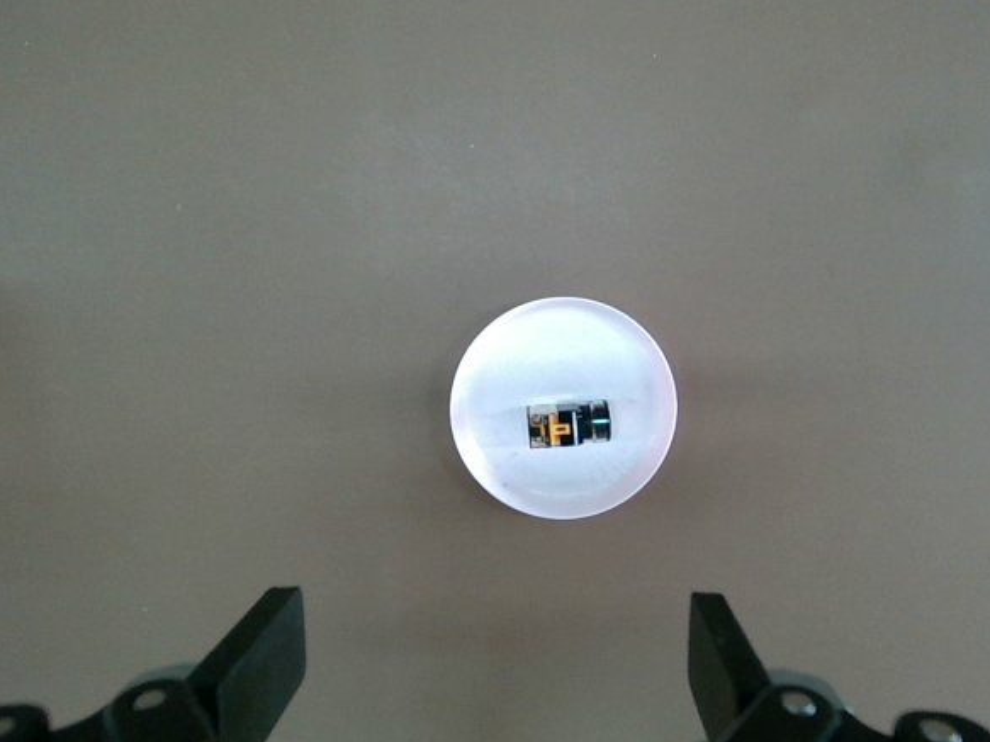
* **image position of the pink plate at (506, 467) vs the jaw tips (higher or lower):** higher
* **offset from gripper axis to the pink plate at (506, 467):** left 2 cm / down 7 cm
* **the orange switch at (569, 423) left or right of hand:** right
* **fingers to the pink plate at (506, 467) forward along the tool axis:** 39 cm
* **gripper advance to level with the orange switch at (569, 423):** 36 cm
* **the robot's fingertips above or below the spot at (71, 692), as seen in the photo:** above
